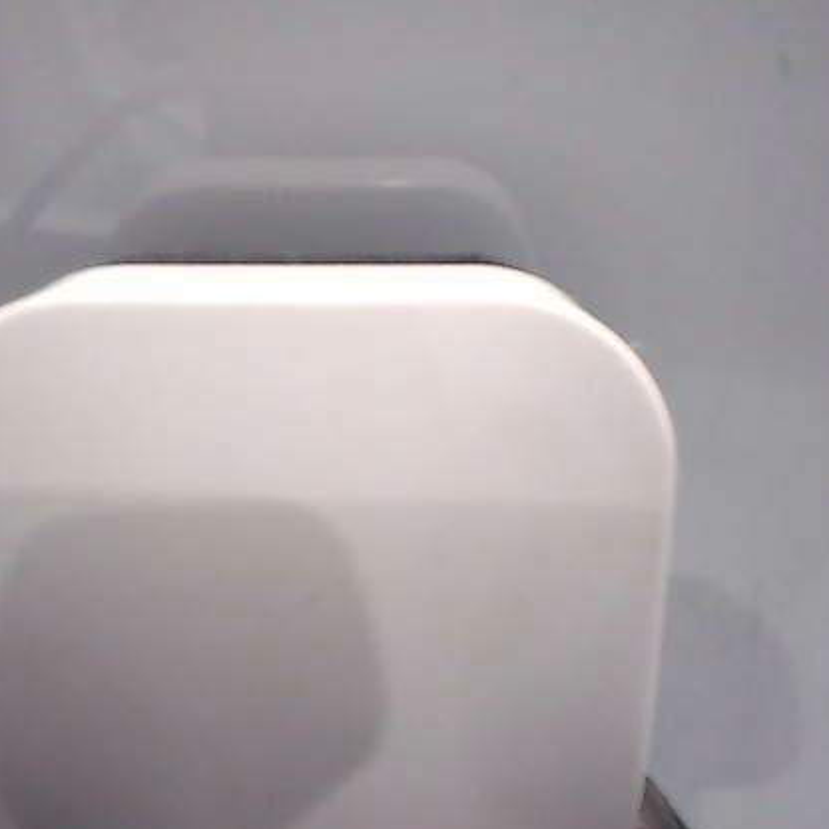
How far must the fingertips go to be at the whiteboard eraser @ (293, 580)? around 3.5 cm
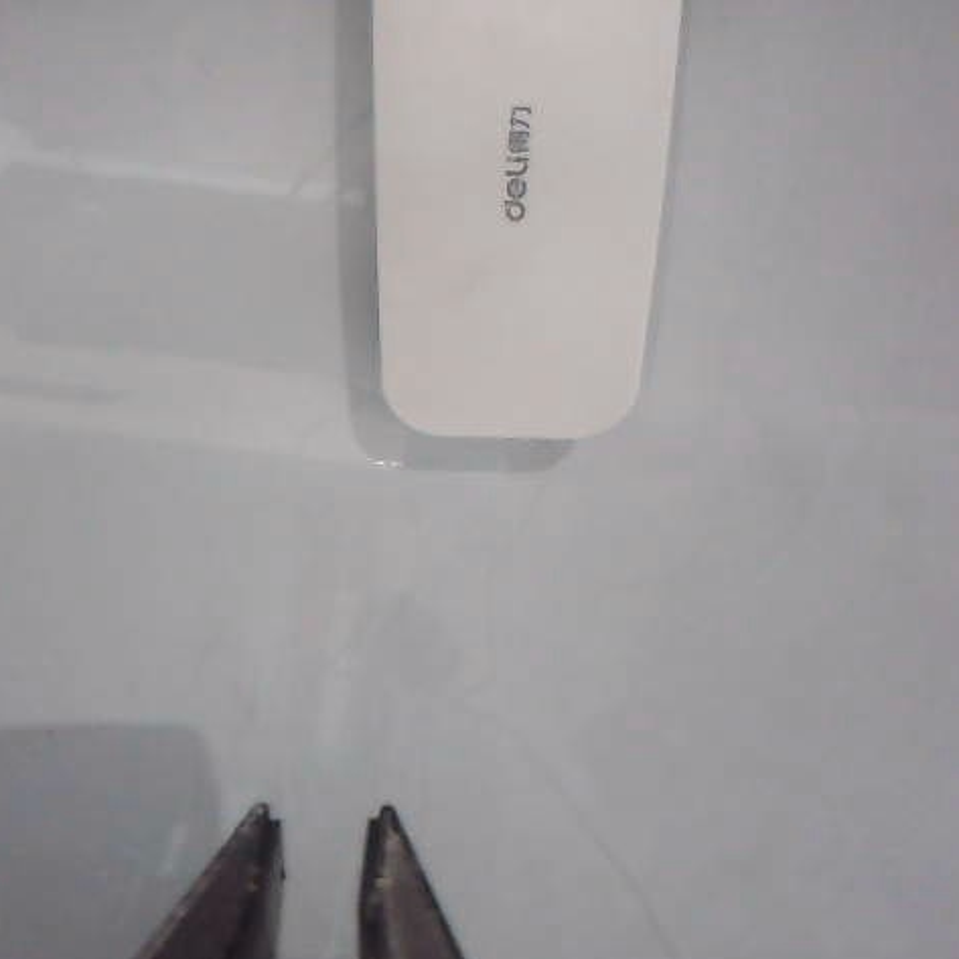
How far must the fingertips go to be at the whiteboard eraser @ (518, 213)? around 14.2 cm
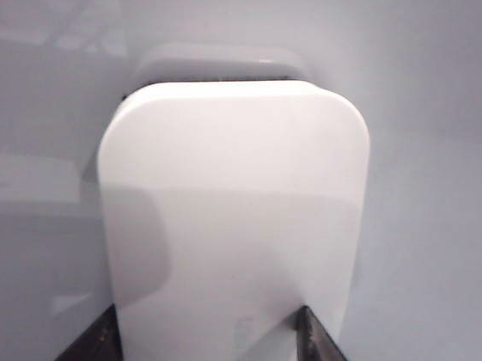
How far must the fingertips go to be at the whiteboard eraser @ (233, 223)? around 2.5 cm
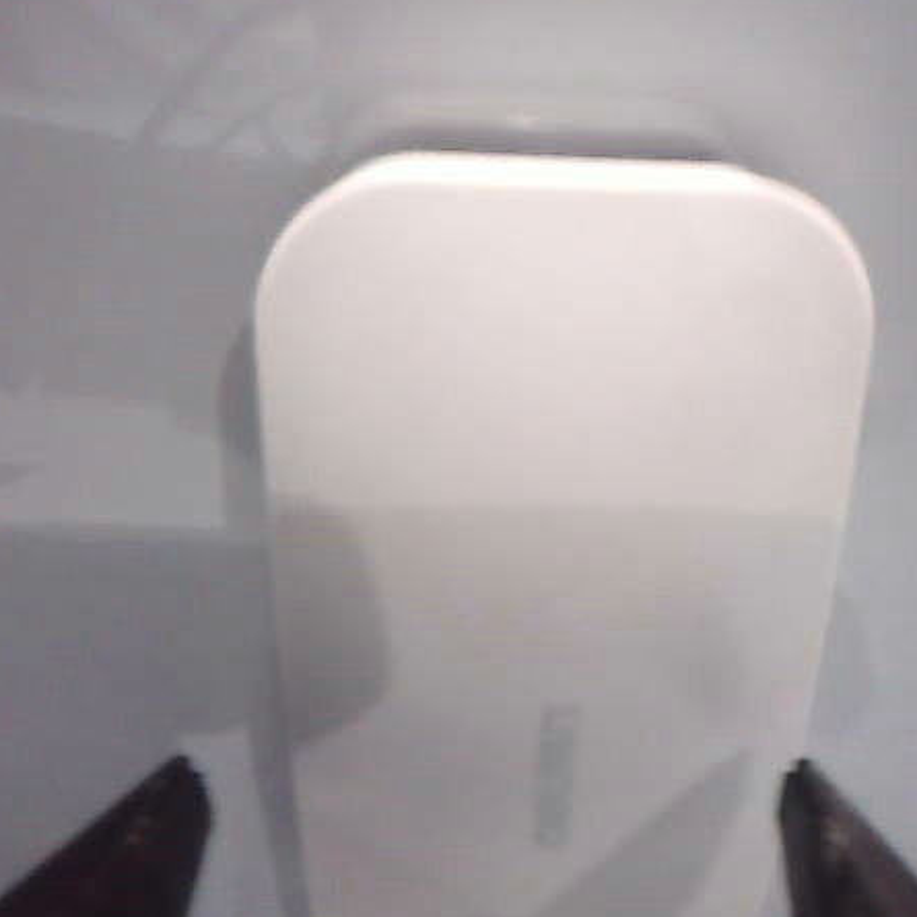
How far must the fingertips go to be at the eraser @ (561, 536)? around 2.7 cm
